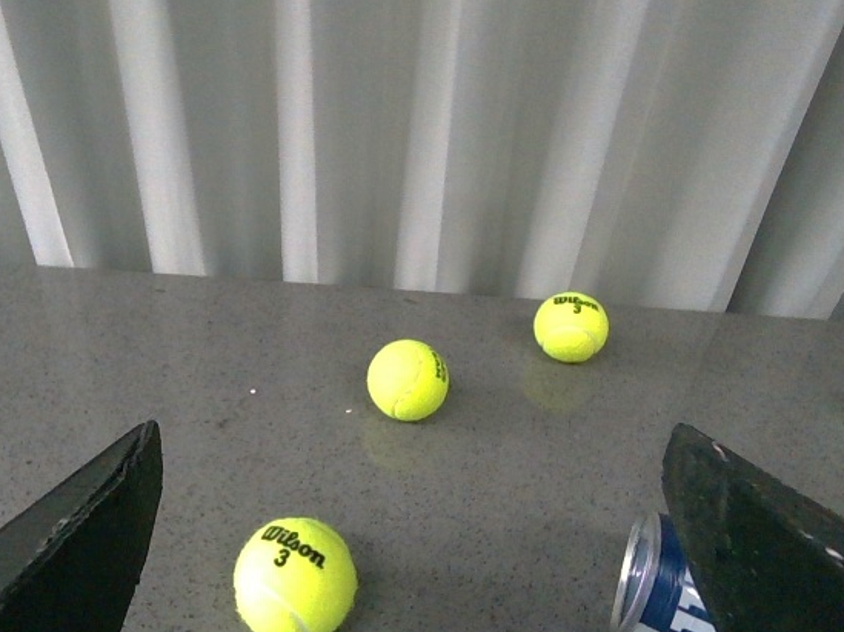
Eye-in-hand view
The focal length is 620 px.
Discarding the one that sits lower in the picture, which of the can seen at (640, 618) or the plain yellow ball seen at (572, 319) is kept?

the plain yellow ball

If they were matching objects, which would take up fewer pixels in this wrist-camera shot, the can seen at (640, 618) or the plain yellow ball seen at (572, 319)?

the plain yellow ball

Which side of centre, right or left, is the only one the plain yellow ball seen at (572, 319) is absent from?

left

